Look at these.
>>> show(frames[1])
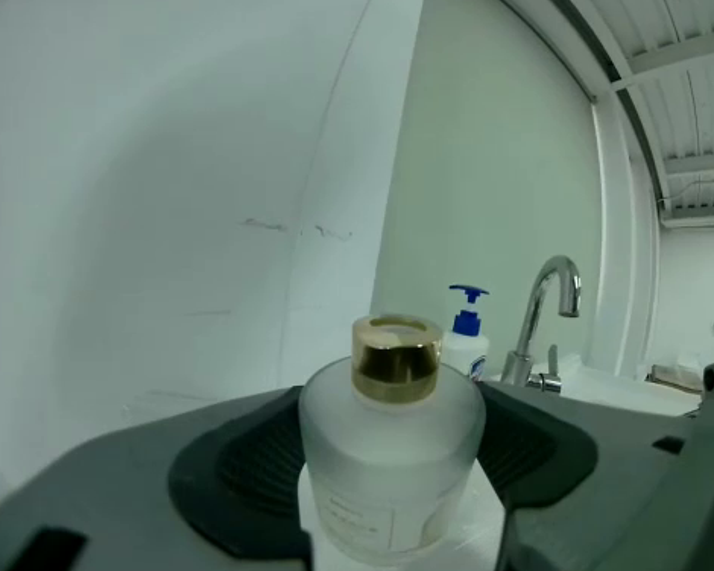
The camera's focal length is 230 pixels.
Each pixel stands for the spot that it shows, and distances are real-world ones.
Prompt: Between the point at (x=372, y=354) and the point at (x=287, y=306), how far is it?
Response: approximately 18.6 centimetres

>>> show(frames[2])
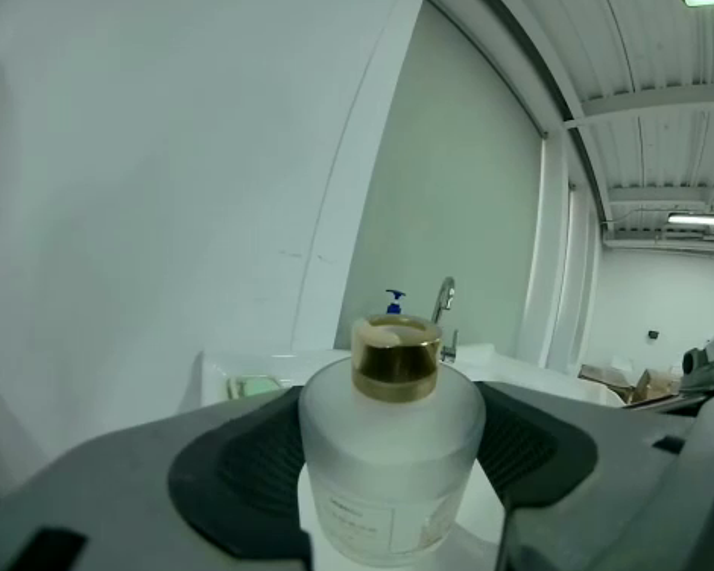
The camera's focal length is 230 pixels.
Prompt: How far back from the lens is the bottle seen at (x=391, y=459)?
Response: approximately 5.5 centimetres

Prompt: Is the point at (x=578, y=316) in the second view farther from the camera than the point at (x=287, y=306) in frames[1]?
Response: yep

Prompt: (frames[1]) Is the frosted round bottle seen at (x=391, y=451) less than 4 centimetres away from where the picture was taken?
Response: nope

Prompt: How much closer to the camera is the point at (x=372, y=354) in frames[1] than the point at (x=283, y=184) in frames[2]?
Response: 34.5 centimetres

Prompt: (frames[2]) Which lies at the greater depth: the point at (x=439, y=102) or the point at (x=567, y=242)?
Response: the point at (x=567, y=242)

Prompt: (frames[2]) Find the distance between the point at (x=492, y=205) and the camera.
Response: approximately 104.2 centimetres

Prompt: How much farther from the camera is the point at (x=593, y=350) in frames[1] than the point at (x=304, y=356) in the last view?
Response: 48.8 centimetres

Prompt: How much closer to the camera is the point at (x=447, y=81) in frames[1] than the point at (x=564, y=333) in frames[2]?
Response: 144.5 centimetres

